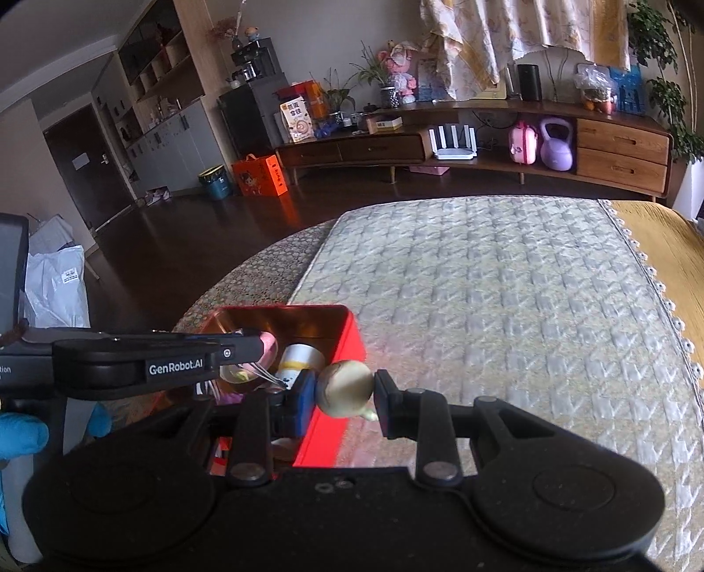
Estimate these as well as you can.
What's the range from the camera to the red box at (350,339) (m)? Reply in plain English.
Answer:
The z-distance from the camera to the red box at (350,339) is 0.31 meters.
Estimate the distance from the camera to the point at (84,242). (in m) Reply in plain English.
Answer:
Relative to the camera, the point at (84,242) sits at a depth of 3.04 meters.
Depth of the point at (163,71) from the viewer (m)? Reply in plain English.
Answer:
From where the picture was taken, the point at (163,71) is about 2.35 meters away.
